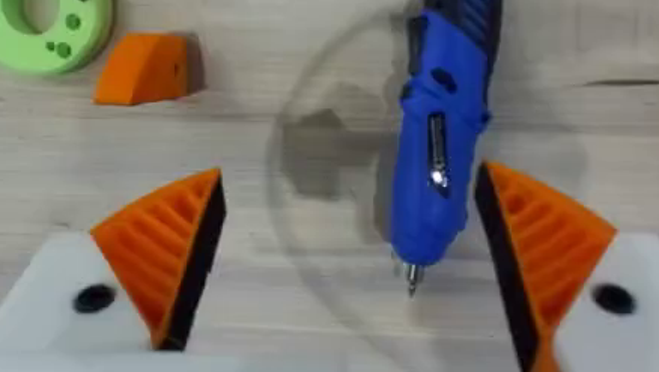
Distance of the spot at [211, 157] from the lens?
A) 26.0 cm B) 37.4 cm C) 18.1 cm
B
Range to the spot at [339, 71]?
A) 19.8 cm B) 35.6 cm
B
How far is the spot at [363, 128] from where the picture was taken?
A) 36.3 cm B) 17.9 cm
A
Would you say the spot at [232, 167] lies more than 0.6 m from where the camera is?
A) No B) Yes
A
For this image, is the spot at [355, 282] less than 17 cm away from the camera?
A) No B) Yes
A
